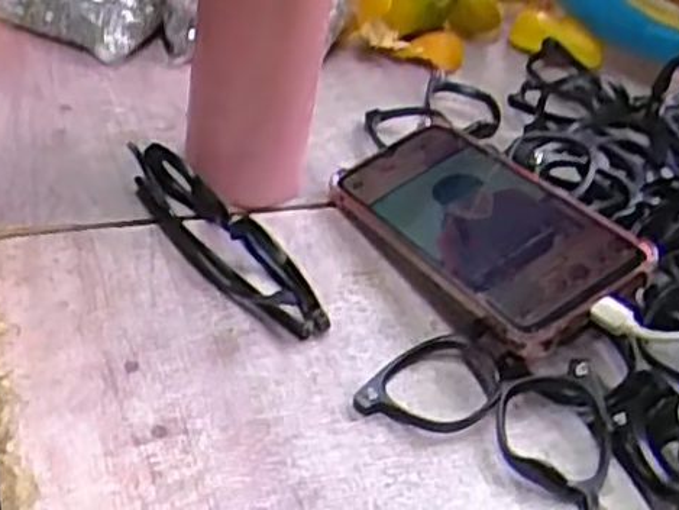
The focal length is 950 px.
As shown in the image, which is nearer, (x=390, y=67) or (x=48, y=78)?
(x=48, y=78)

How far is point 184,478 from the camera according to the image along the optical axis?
363 mm

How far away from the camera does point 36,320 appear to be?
1.368 ft

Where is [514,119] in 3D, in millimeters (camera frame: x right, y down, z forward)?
(114, -88, 624)

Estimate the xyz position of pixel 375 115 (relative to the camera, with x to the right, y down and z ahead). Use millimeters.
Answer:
(22, -86, 584)

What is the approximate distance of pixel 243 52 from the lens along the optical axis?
0.466 meters

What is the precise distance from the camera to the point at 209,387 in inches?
15.76

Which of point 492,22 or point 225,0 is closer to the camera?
point 225,0

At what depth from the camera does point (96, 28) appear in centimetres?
59.0

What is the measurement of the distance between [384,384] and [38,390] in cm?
14.6

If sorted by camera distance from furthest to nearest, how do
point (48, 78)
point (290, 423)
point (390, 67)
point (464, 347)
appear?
1. point (390, 67)
2. point (48, 78)
3. point (464, 347)
4. point (290, 423)

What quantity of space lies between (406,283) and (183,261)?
11.0cm

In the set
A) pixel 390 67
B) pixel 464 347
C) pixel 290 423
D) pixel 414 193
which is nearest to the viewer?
pixel 290 423

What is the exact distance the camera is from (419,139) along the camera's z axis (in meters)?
0.524

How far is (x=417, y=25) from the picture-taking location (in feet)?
2.218

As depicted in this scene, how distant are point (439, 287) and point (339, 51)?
10.60 inches

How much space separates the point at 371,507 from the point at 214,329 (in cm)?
11.0

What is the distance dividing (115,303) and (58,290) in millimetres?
27

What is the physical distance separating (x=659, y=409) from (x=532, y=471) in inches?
2.47

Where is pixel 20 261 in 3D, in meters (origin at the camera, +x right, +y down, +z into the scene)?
(-0.151, 0.003, 0.443)

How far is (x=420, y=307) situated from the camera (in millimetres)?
459

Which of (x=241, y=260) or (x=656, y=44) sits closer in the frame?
(x=241, y=260)

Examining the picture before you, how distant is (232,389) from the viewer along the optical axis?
0.402m
